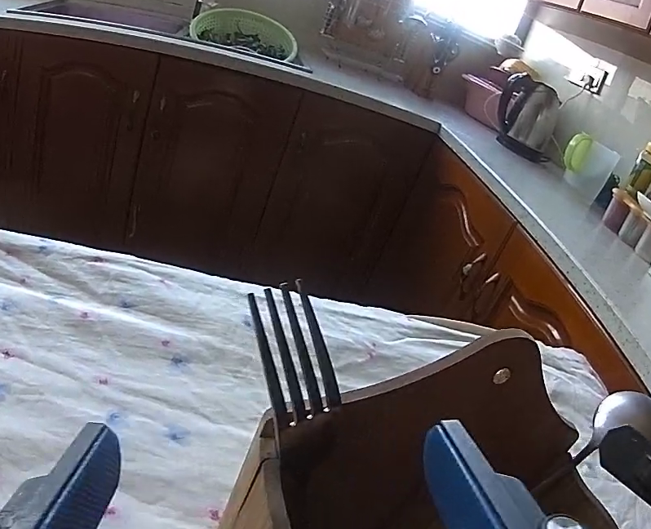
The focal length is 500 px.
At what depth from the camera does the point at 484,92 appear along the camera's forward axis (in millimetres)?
1518

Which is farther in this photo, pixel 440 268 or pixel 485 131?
pixel 485 131

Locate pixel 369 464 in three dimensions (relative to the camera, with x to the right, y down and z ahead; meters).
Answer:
(0.016, 0.068, 0.162)

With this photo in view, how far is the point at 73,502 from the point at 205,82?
46.20 inches

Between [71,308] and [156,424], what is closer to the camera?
[156,424]

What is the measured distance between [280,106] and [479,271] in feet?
1.99

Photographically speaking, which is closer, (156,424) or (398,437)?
(398,437)

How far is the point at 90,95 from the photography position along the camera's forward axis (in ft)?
3.55

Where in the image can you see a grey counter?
(578, 202)

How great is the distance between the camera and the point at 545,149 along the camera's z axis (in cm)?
136.0

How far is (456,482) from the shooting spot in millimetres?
97

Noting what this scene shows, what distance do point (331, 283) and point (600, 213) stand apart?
782 millimetres

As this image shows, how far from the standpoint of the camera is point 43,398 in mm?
266

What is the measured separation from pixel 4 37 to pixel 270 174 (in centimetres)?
77.3

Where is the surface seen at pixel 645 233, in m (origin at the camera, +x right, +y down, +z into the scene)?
(0.717, -0.080, 0.959)

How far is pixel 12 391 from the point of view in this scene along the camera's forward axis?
0.26 meters

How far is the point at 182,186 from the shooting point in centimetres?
125.6

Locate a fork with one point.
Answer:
[297,353]

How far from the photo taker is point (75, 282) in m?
0.36
